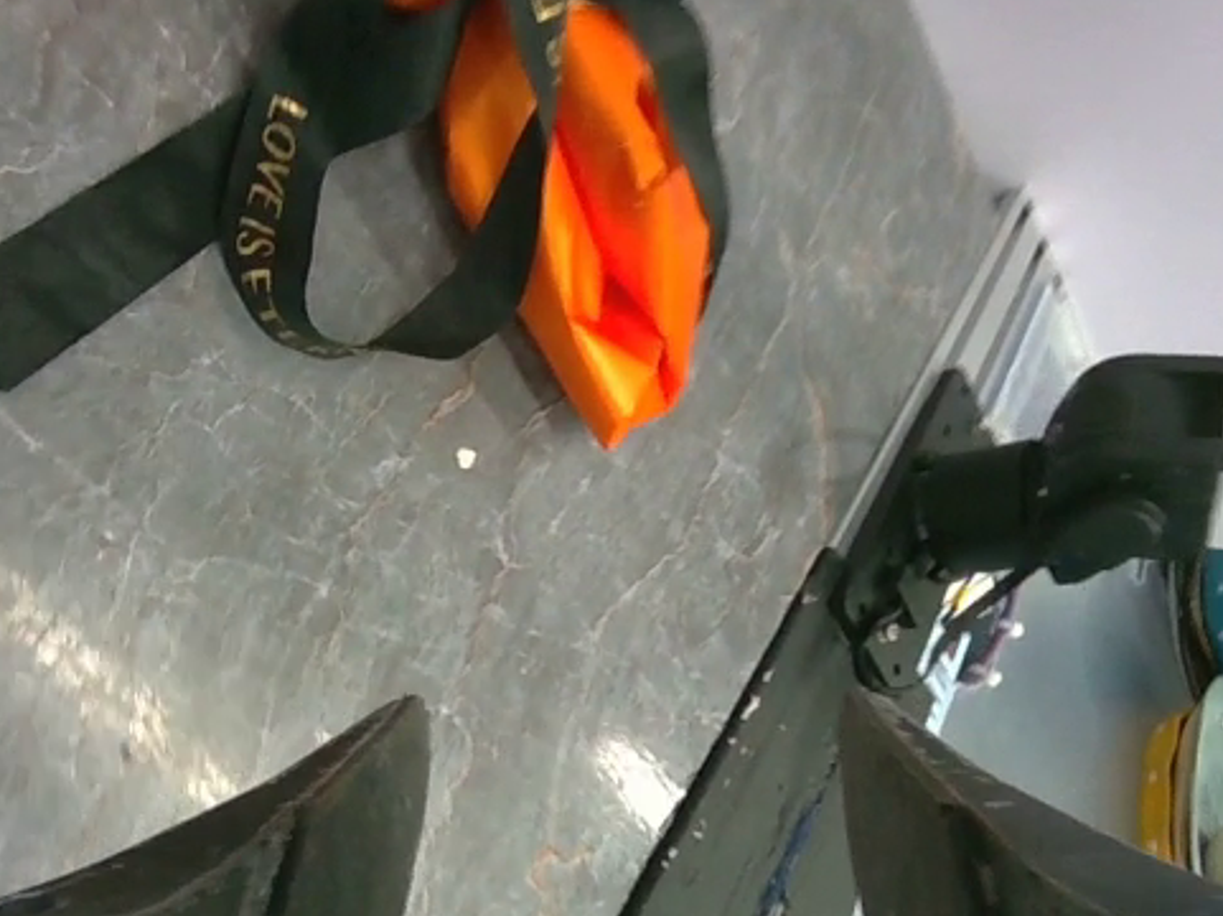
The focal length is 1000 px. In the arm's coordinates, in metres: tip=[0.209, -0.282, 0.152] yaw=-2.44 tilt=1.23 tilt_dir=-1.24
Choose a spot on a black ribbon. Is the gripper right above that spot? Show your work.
Black ribbon: at (354, 69)
Where the gripper would land: (228, 746)
Error right in the picture ≈ 0.006 m
Error up in the picture ≈ 0.178 m
Picture right, in the arm's axes = (cos(yaw), sin(yaw)) = (cos(-2.44), sin(-2.44)) = (-0.764, -0.645)
Picture up, in the arm's axes = (-sin(yaw), cos(yaw)) = (0.645, -0.764)
Move = error right * picture right + error up * picture up = 0.006 * (-0.764, -0.645) + 0.178 * (0.645, -0.764) = (0.110, -0.140) m
New position = tip + move = (0.209, -0.282) + (0.110, -0.140) = (0.319, -0.422) m
Distance to move = sqrt(0.110^2 + (-0.140)^2) = 0.178 m
Lined up (within 0.02 m)? 0.178 >= 0.02, so no
